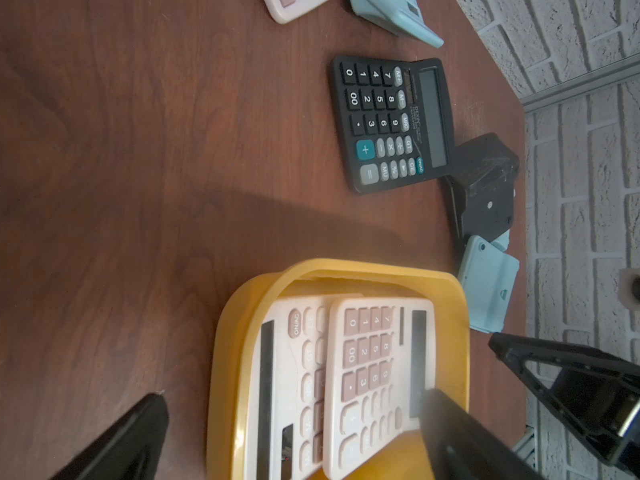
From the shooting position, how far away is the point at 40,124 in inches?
4.63

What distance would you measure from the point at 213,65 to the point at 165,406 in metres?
0.19

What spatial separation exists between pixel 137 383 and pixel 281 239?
124 mm

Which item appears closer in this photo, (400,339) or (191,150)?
(191,150)

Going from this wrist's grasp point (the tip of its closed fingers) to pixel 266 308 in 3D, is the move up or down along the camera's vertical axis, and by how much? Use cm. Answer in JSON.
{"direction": "up", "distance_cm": 2.3}

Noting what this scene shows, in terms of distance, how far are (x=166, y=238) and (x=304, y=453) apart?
0.15 meters

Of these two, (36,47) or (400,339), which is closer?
(36,47)

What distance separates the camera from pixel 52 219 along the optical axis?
4.65 inches

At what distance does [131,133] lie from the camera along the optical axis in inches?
5.63

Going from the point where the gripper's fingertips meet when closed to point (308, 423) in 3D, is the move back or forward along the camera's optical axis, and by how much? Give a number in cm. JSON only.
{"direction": "forward", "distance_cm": 7.5}

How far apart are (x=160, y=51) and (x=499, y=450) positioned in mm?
224

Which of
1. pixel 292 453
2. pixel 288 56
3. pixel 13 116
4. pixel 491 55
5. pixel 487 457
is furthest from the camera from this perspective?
pixel 491 55

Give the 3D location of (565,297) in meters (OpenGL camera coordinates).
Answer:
(0.538, -0.119, -0.645)

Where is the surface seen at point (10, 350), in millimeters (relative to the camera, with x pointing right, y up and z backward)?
(-138, -46, -106)

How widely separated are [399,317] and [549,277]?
0.63 metres

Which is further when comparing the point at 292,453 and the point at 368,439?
the point at 368,439

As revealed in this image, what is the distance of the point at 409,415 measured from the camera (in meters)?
0.24

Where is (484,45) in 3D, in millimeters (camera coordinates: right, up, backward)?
(330, 370, -590)

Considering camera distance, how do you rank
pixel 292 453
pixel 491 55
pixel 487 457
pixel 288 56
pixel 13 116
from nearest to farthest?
pixel 487 457 < pixel 13 116 < pixel 292 453 < pixel 288 56 < pixel 491 55

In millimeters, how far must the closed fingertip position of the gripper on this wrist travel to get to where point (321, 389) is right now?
93

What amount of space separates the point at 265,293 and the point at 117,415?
10.3 centimetres

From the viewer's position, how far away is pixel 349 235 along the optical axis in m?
0.26

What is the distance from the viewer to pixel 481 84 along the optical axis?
522 mm

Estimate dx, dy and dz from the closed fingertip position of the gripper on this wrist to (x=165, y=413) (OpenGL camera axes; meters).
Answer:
(-0.046, -0.004, 0.005)

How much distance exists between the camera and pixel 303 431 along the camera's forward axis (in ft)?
0.54

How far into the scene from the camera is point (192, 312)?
6.28 inches

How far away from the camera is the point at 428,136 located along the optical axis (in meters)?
0.31
